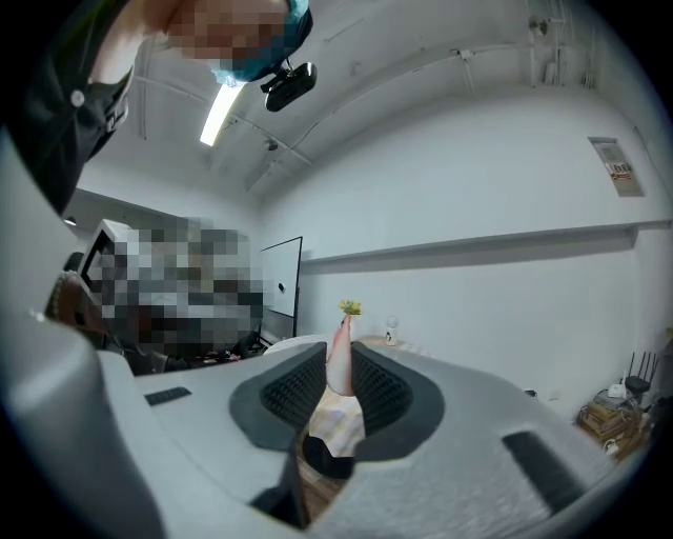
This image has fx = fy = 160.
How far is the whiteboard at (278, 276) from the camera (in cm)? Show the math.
Actual size ≈ 89.6 cm
Edge pixels: (275, 310), (281, 243)
Size in the image = √((281 - 275)² + (310 - 243)²) = 67 px
Depth = focal length · actual size / size in the image = 160 · 89.6 / 67 = 214.0 cm
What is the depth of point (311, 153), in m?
2.196
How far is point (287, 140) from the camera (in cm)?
206.7
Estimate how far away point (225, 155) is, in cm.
220.3
